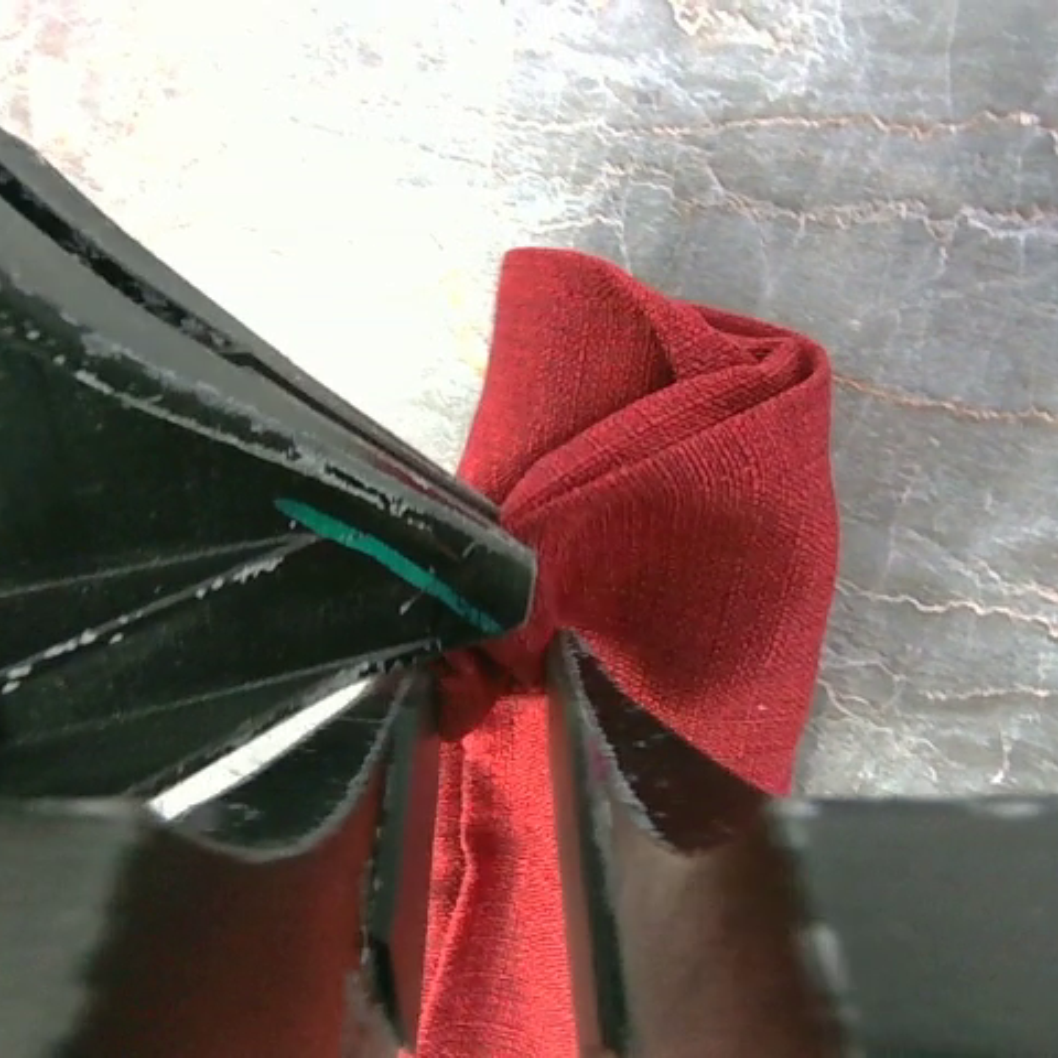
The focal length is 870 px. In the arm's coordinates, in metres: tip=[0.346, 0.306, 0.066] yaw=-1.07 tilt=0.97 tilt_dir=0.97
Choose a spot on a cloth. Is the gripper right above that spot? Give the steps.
Cloth: pixel (649, 435)
Spot straight below the gripper: (494, 651)
Offset right in the picture ≈ 0.029 m
Offset up in the picture ≈ 0.036 m
Picture right, in the arm's axes = (cos(yaw), sin(yaw)) = (cos(-1.07), sin(-1.07)) = (0.480, -0.877)
Picture up, in the arm's axes = (-sin(yaw), cos(yaw)) = (0.877, 0.480)
Move = offset right × picture right + offset up × picture up = 0.029 × (0.480, -0.877) + 0.036 × (0.877, 0.480) = (0.045, -0.008) m
Target = tip + move = (0.346, 0.306) + (0.045, -0.008) = (0.391, 0.298) m
Distance to move = √(0.045² + (-0.008)²) = 0.046 m
Lined up (within 0.02 m)? 0.046 ≥ 0.02, so no
